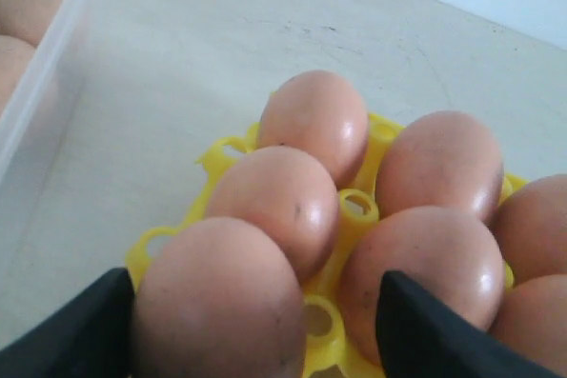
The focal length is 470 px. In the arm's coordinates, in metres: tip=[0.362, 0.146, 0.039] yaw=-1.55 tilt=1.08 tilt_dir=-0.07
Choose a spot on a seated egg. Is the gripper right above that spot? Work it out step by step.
Seated egg: at (217, 322)
Spot straight below the gripper: (258, 302)
Gap right in the picture ≈ -0.012 m
Gap up in the picture ≈ -0.016 m
Picture right, in the arm's axes = (cos(yaw), sin(yaw)) = (cos(-1.55), sin(-1.55)) = (0.021, -1.000)
Picture up, in the arm's axes = (-sin(yaw), cos(yaw)) = (1.000, 0.021)
Move = gap right * picture right + gap up * picture up = -0.012 * (0.021, -1.000) + (-0.016) * (1.000, 0.021) = (-0.016, 0.012) m
Goal = tip + move = (0.362, 0.146) + (-0.016, 0.012) = (0.346, 0.158) m
Distance to move = sqrt((-0.016)^2 + 0.012^2) = 0.02000 m
Lined up (within 0.02 m)? 0.02000 >= 0.02, so no
